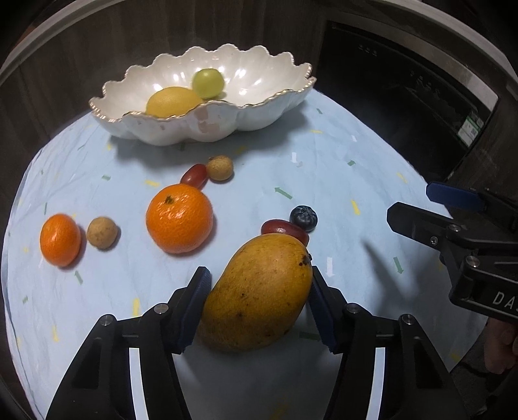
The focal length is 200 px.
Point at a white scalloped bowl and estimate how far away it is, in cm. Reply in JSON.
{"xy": [259, 119], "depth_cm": 15.9}
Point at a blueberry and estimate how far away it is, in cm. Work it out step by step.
Location: (304, 217)
Opposite edges: (292, 210), (316, 224)
Span in pixels = √((316 - 292)² + (224 - 210)²) = 28 px
Real span ≈ 2.1 cm
Depth = focal length × real span / span in pixels = 200 × 2.1 / 28 = 15.0 cm
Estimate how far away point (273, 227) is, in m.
0.131
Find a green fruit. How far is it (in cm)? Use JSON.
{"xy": [208, 82], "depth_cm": 20.9}
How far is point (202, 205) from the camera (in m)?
0.121
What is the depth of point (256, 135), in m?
0.204
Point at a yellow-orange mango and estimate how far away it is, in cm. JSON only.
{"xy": [259, 291], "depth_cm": 8.9}
